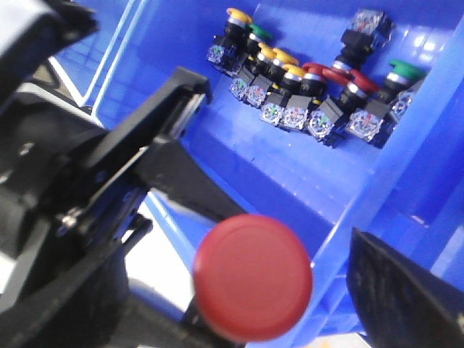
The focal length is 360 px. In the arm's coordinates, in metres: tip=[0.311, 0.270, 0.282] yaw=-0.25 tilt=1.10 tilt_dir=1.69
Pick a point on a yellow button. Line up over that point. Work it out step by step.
Yellow button: pixel (283, 56)
Where the gripper would land: (239, 263)
Offset right in the image ≈ -0.046 m (measured in the arm's xy plane; from this camera angle, the point appears right of the landing spot)
Offset up in the image ≈ 0.325 m
Image right, in the arm's axes = (cos(yaw), sin(yaw)) = (cos(-0.25), sin(-0.25)) = (0.969, -0.247)
Image up, in the arm's axes = (-sin(yaw), cos(yaw)) = (0.247, 0.969)
Move = offset right × image right + offset up × image up = -0.046 × (0.969, -0.247) + 0.325 × (0.247, 0.969) = (0.036, 0.326) m
Target = tip + move = (0.311, 0.270) + (0.036, 0.326) = (0.347, 0.596) m
Length of the move = √(0.036² + 0.326²) = 0.328 m
Lined up already (within 0.02 m)? 0.328 ≥ 0.02, so no
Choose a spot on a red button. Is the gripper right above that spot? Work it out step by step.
Red button: pixel (254, 275)
Where the gripper would land: (239, 263)
Offset right in the image ≈ 0.011 m
Offset up in the image ≈ -0.008 m
Image right, in the arm's axes = (cos(yaw), sin(yaw)) = (cos(-0.25), sin(-0.25)) = (0.969, -0.247)
Image up, in the arm's axes = (-sin(yaw), cos(yaw)) = (0.247, 0.969)
Move = offset right × image right + offset up × image up = 0.011 × (0.969, -0.247) + (-0.008) × (0.247, 0.969) = (0.009, -0.010) m
Target = tip + move = (0.311, 0.270) + (0.009, -0.010) = (0.320, 0.260) m
Length of the move = √(0.009² + (-0.010)²) = 0.013 m
Lined up (within 0.02 m)? 0.013 < 0.02, so yes
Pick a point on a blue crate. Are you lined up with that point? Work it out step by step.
Blue crate: pixel (400, 191)
Where the gripper would land: (239, 263)
Offset right in the image ≈ 0.044 m
Offset up in the image ≈ 0.047 m
Image right, in the arm's axes = (cos(yaw), sin(yaw)) = (cos(-0.25), sin(-0.25)) = (0.969, -0.247)
Image up, in the arm's axes = (-sin(yaw), cos(yaw)) = (0.247, 0.969)
Move = offset right × image right + offset up × image up = 0.044 × (0.969, -0.247) + 0.047 × (0.247, 0.969) = (0.054, 0.035) m
Target = tip + move = (0.311, 0.270) + (0.054, 0.035) = (0.365, 0.305) m
Length of the move = √(0.054² + 0.035²) = 0.064 m
Lined up (within 0.02 m)? 0.064 ≥ 0.02, so no
